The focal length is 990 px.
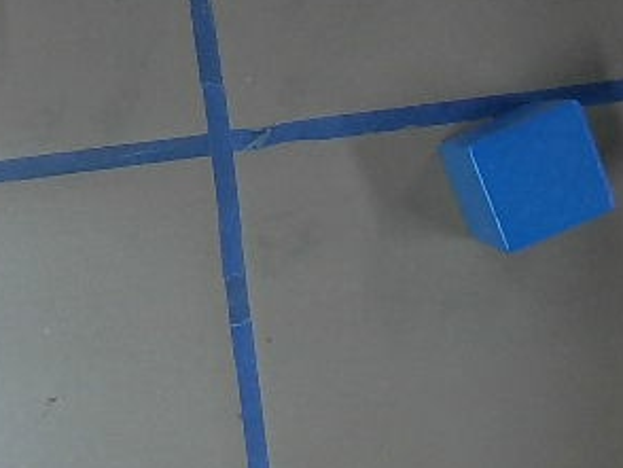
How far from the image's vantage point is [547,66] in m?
0.464

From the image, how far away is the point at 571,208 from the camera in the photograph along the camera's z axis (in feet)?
1.379

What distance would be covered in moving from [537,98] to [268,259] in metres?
0.141

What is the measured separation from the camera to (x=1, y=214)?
1.445 ft

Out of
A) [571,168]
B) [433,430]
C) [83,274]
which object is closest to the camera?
[571,168]

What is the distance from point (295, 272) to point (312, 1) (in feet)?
0.396

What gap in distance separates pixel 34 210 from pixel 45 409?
94mm

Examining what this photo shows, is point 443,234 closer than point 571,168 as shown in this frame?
No

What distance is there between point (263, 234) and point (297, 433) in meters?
0.097

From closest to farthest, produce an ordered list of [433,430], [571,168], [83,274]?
[571,168]
[83,274]
[433,430]

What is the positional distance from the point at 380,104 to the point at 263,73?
54 mm

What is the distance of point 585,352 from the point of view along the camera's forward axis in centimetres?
48.1

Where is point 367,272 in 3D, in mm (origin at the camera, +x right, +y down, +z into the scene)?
(26, 18, 464)

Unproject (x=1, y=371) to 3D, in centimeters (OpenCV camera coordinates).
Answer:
(-14.5, 6.4, 44.8)

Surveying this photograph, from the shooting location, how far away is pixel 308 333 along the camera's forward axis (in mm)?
464

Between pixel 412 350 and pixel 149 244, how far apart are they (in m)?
0.134

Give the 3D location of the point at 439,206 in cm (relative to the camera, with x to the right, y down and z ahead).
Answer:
(5.8, -1.2, 46.5)

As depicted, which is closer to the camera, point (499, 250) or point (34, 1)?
point (34, 1)

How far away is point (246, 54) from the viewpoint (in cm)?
44.7

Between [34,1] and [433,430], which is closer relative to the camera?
[34,1]

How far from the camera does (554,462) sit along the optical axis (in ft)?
1.594

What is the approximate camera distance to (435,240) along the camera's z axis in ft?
1.531

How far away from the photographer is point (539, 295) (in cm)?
47.6
